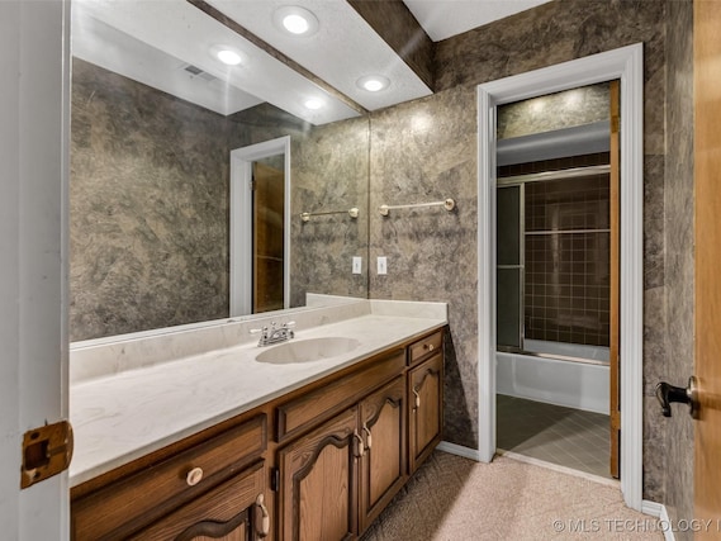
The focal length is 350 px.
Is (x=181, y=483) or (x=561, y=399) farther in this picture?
(x=561, y=399)

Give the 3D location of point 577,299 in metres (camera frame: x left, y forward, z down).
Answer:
(-2.19, 3.45, 0.29)

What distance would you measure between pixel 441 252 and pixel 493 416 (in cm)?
100

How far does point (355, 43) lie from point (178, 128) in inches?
35.0

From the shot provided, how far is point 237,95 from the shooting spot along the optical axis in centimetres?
158

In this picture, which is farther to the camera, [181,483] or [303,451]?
[303,451]

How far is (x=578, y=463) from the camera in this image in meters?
1.95

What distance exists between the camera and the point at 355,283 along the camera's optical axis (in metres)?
2.32

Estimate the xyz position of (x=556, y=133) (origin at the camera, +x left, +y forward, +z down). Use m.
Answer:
(-1.51, 2.65, -1.05)

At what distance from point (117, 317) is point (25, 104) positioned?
3.21 ft

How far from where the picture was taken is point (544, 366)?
278 centimetres

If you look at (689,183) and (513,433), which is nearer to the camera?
(689,183)

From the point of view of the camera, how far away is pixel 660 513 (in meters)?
1.53

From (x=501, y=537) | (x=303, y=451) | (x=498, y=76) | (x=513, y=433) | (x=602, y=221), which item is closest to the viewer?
(x=303, y=451)

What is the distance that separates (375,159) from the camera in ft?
7.73

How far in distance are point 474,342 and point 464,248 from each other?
0.55 meters

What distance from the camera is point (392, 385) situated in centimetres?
155

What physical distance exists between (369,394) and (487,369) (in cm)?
92

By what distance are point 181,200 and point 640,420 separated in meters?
2.19

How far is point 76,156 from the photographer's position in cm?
107

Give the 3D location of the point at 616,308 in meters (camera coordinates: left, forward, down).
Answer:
(-1.31, 1.74, 0.19)

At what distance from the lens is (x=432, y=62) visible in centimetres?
211

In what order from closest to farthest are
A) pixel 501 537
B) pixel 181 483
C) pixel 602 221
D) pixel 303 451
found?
pixel 181 483 → pixel 303 451 → pixel 501 537 → pixel 602 221
